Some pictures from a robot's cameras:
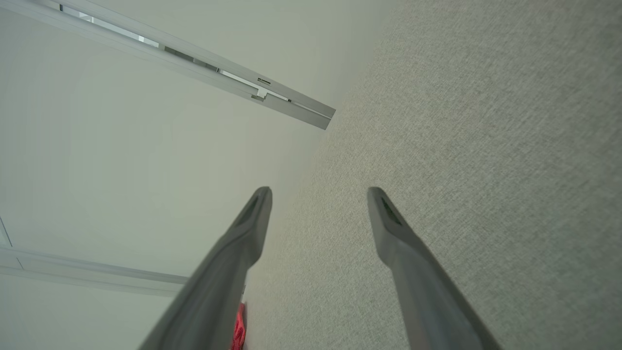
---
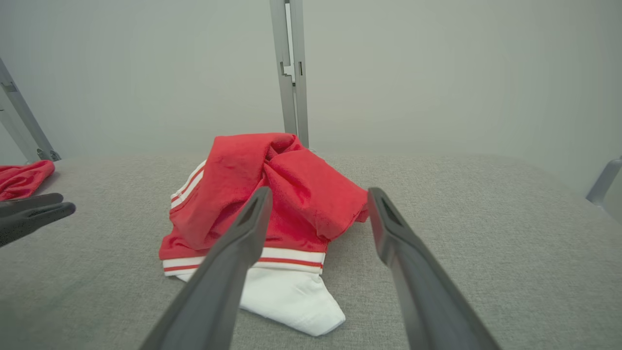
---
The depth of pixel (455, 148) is 28.3 in.
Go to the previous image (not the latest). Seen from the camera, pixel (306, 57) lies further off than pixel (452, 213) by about 18.7 in.
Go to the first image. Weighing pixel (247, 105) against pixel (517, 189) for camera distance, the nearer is pixel (517, 189).
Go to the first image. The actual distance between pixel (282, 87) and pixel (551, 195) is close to 25.5 in.
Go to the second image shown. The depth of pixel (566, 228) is 10.9 in.
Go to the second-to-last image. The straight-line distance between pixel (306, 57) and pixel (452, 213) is 23.3 in.
